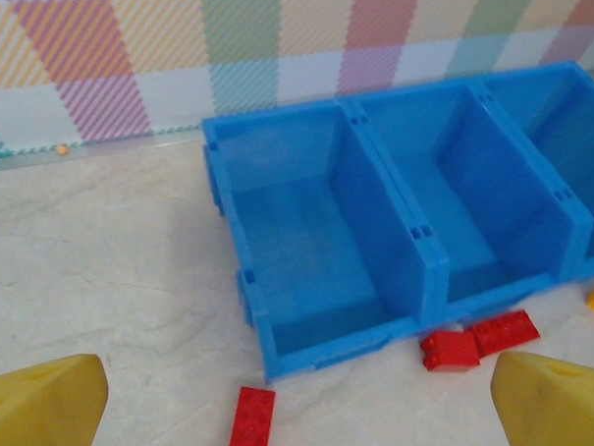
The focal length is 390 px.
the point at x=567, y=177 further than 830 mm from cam No.
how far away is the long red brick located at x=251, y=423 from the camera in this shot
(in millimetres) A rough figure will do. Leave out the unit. 317
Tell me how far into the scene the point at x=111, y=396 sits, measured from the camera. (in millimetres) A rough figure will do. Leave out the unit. 336
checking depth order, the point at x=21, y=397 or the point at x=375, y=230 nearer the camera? point at x=21, y=397
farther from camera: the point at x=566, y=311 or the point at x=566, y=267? point at x=566, y=311
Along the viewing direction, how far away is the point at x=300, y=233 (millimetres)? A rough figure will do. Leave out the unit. 439
